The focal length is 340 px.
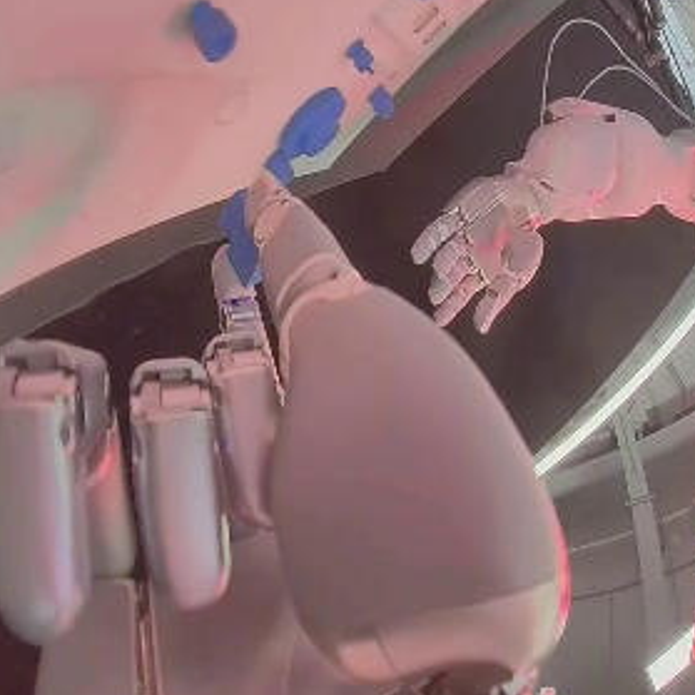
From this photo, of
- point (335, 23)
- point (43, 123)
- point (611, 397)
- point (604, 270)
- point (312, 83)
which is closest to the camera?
point (43, 123)

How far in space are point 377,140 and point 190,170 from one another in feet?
1.269

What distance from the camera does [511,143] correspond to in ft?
2.205

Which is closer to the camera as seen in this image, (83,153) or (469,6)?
(83,153)

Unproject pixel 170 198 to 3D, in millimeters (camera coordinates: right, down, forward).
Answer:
(-115, -78, 191)

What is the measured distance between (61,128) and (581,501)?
3.193 metres

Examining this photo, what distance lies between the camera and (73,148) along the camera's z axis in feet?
0.309

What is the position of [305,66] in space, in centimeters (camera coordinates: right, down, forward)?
(-2.4, -13.9, 17.7)

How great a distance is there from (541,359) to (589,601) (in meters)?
2.298

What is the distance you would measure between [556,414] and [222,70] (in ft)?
4.603

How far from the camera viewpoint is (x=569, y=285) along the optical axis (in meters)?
1.023

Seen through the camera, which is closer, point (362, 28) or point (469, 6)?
point (362, 28)

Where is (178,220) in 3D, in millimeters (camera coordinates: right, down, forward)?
(-129, -77, 227)

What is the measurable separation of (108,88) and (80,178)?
0.041 metres

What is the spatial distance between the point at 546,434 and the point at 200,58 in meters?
1.435

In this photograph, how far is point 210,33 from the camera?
3.06 inches

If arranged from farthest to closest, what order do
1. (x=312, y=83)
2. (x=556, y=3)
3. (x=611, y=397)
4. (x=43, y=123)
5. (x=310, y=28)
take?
(x=611, y=397) > (x=556, y=3) > (x=312, y=83) > (x=310, y=28) > (x=43, y=123)

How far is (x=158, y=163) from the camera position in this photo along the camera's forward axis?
149 millimetres

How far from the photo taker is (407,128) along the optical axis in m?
0.569

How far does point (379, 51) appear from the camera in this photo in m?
0.225

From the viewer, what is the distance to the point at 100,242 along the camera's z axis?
163mm

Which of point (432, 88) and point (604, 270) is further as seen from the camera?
point (604, 270)

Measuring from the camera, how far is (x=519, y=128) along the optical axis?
0.647 meters
